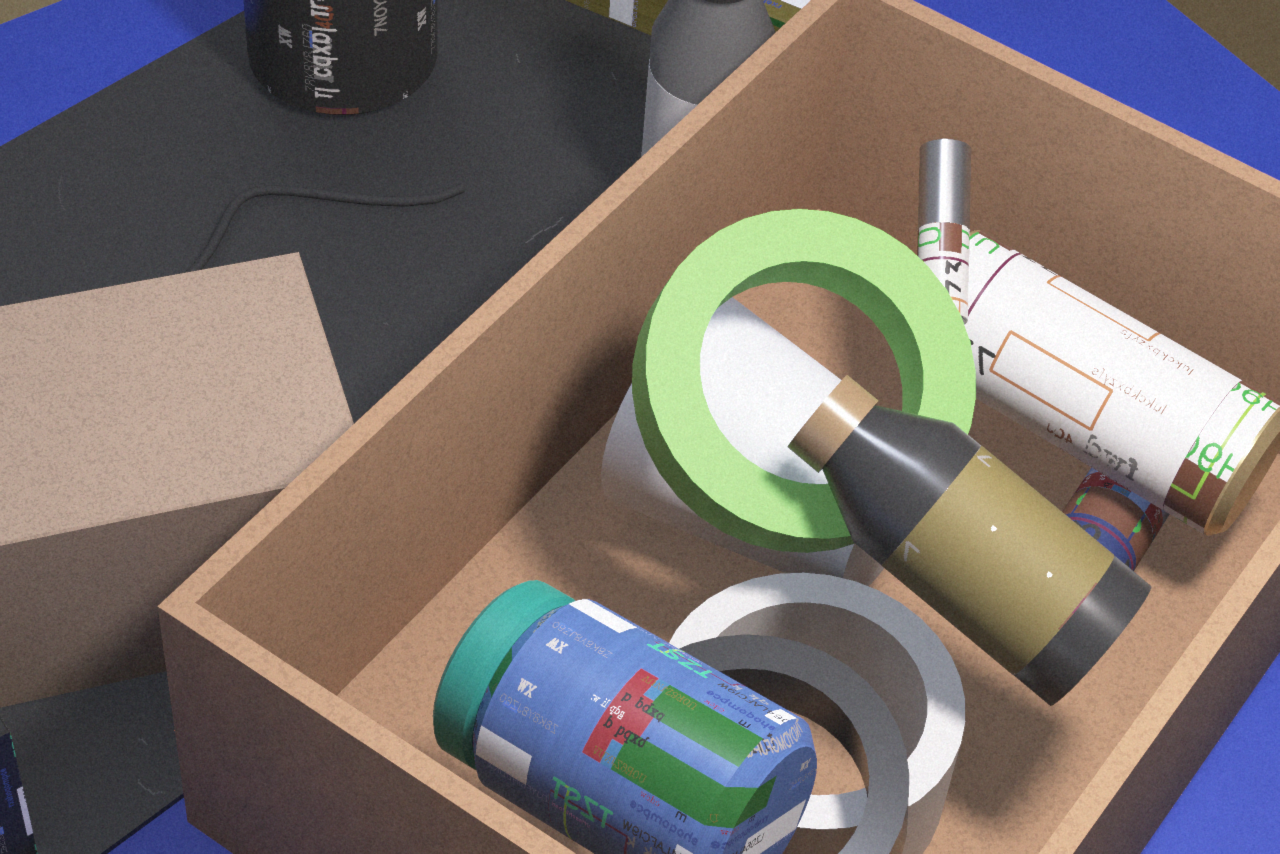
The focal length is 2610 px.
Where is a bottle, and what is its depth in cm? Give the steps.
Position in the image: (971, 539)
Edge pixels: (816, 409), (1106, 650)
Span in pixels = √((1106 - 816)² + (650 - 409)²) = 377 px
Actual span ≈ 11.6 cm
Distance from the camera = focal length · actual span / span in pixels = 2610 · 11.6 / 377 = 80.3 cm
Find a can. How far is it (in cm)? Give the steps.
Position in the image: (1115, 391)
Edge pixels: (968, 310), (1261, 479)
Span in pixels = √((1261 - 968)² + (479 - 310)²) = 338 px
Actual span ≈ 11.7 cm
Distance from the camera = focal length · actual span / span in pixels = 2610 · 11.7 / 338 = 90.3 cm
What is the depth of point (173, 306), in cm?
89.6
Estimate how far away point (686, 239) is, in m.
0.962
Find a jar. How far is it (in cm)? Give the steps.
Position in the image: (619, 732)
Edge pixels: (455, 648), (790, 838)
Span in pixels = √((790 - 455)² + (838 - 648)²) = 385 px
Actual span ≈ 11.4 cm
Distance from the camera = focal length · actual span / span in pixels = 2610 · 11.4 / 385 = 77.3 cm
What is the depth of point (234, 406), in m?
0.868
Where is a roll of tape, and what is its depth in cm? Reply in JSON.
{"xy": [795, 257], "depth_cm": 86.7}
